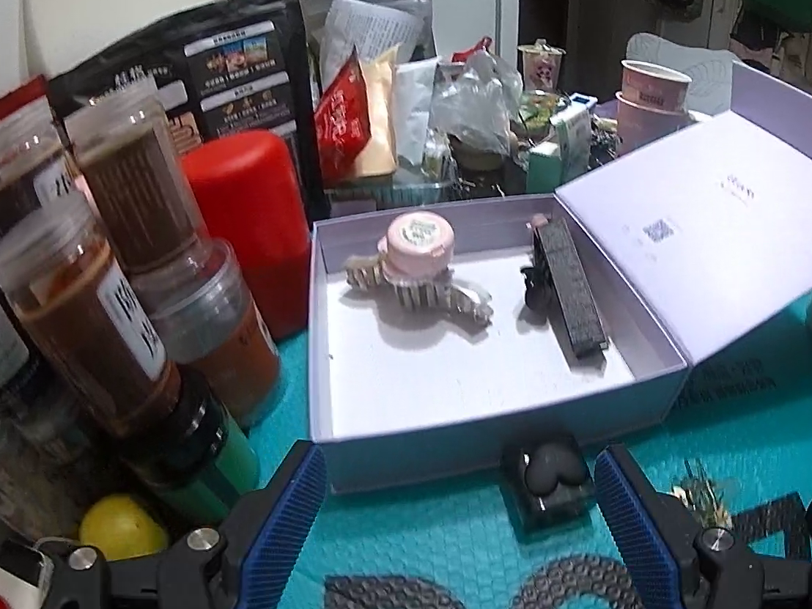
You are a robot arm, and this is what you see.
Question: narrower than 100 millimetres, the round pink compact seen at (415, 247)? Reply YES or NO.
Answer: YES

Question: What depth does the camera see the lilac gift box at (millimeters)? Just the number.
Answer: 294

